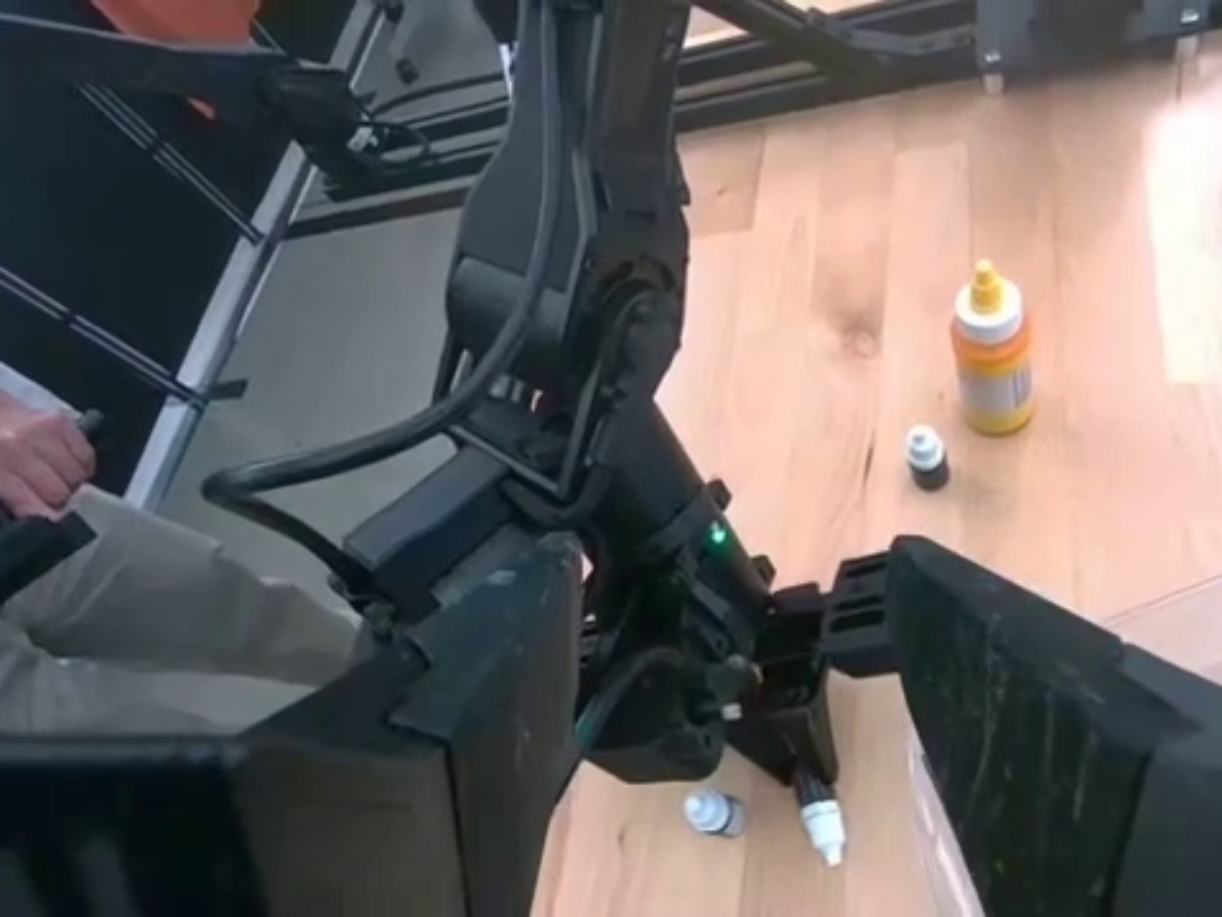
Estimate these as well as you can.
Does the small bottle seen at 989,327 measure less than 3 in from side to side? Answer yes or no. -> Yes.
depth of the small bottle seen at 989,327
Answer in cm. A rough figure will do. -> Close to 36 cm.
